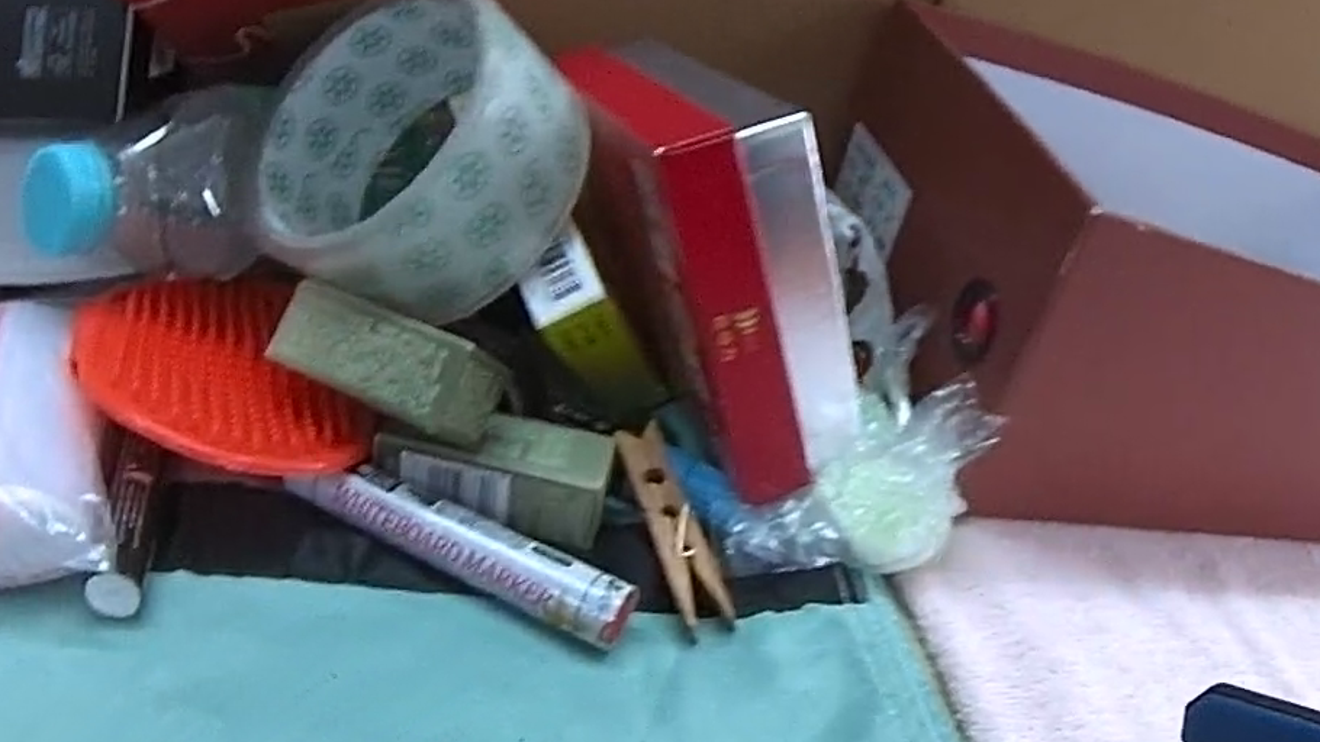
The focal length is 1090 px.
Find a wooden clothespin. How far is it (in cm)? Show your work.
Location: (673, 523)
Endpoints: (636, 431), (701, 596)
Apparent span = √((701 - 636)² + (596 - 431)²) = 177 px
True span ≈ 4.5 cm
Distance from the camera = focal length × true span / apparent span = 1090 × 4.5 / 177 = 27.7 cm
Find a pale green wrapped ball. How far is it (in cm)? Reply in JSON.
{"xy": [885, 497], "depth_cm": 28.0}
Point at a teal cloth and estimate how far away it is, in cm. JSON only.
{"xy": [6, 729], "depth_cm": 17.8}
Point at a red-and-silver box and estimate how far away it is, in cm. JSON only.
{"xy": [734, 280], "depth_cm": 24.0}
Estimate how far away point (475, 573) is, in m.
0.24
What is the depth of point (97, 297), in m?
0.25
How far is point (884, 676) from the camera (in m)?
0.26
